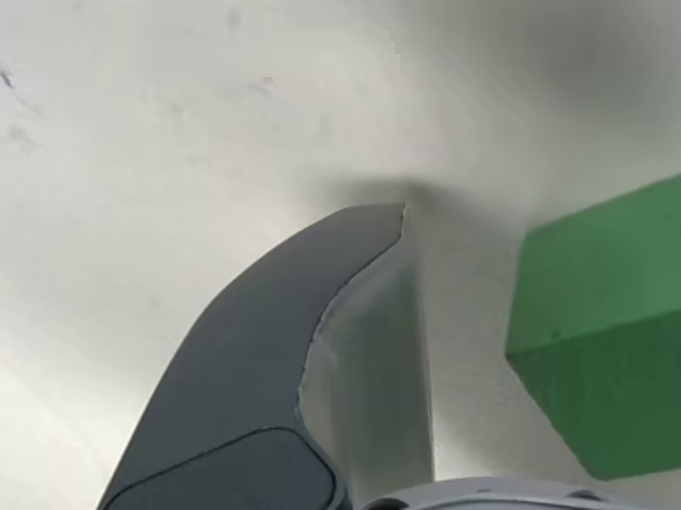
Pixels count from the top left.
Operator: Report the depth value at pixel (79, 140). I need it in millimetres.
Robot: That's 174 millimetres.
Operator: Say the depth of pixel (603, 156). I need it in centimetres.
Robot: I'd say 13.4 centimetres.
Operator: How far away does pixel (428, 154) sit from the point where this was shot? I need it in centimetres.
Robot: Around 14.6 centimetres.
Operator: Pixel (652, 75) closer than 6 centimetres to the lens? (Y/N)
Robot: N
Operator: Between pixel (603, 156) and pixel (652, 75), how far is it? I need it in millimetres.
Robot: Approximately 19 millimetres.
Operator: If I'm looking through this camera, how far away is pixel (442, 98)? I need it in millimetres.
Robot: Maybe 137 millimetres.
